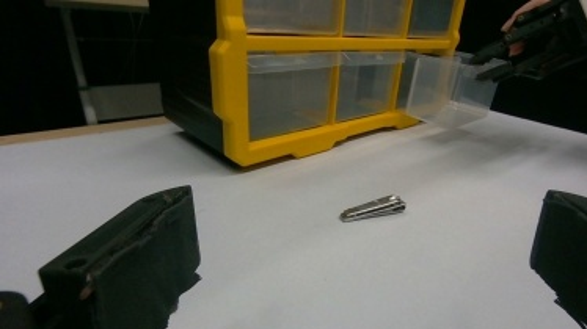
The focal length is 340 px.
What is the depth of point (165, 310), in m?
0.079
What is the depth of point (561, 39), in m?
0.369
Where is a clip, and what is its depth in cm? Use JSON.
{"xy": [386, 206], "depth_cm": 28.1}
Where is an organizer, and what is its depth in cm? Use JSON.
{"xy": [289, 74], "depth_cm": 33.2}
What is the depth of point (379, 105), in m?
0.459
